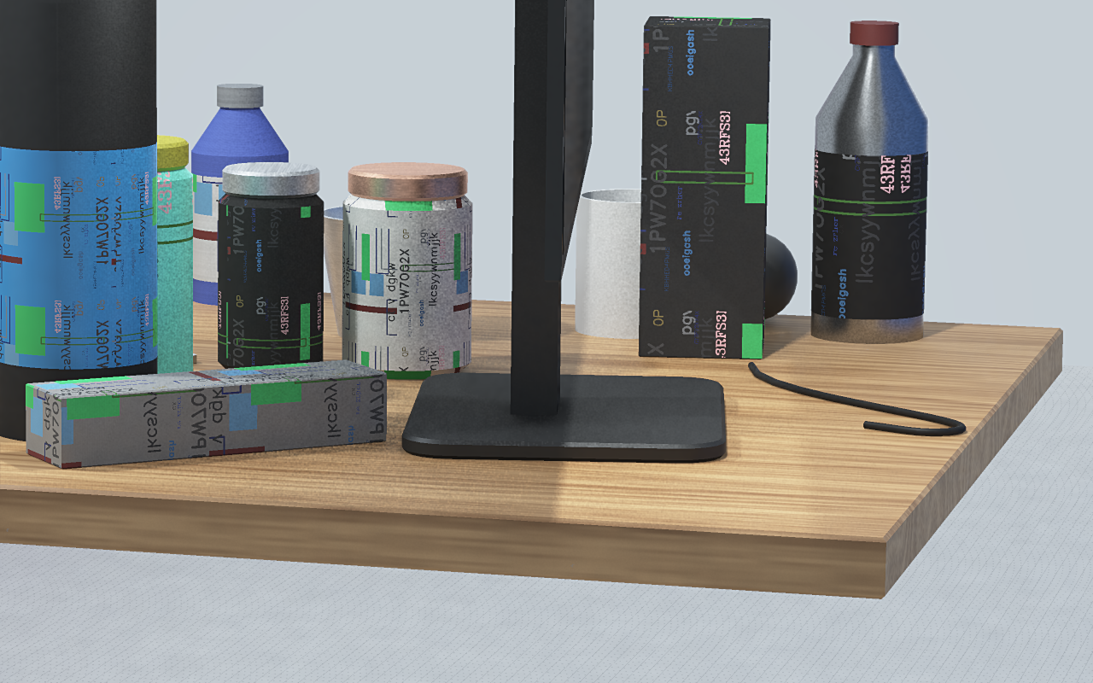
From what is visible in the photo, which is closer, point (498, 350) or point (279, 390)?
point (279, 390)

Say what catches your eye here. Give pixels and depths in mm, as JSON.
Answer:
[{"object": "jar", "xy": [270, 265], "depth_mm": 2435}, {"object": "monitor", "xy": [536, 387], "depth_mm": 2280}]

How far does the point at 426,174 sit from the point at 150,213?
0.24 metres

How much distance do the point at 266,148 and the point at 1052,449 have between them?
3590mm

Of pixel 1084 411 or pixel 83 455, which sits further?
pixel 1084 411

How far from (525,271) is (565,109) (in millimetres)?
282

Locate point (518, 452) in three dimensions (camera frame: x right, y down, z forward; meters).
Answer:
(-0.014, 0.057, 2.201)

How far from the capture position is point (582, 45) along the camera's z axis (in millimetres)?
2301

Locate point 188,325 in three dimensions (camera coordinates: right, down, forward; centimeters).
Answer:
(-19.9, -0.9, 236.2)

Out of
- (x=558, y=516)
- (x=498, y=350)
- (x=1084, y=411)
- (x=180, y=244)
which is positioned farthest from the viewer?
(x=1084, y=411)

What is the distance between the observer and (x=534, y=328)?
2.27 m

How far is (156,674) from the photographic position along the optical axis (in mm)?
4728

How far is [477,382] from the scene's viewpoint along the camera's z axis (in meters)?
2.39

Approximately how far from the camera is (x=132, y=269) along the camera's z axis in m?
2.24

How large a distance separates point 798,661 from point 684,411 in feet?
8.39

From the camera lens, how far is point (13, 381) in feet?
7.35

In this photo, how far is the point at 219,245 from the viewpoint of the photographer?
8.056 feet

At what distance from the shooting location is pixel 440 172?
2446mm
